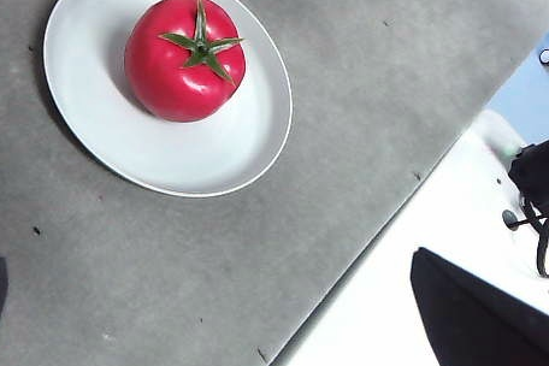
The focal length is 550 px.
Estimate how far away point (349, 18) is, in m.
0.525
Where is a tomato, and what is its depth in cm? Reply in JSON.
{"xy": [184, 58], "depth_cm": 34.1}
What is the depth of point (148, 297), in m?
0.330
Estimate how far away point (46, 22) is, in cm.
37.6
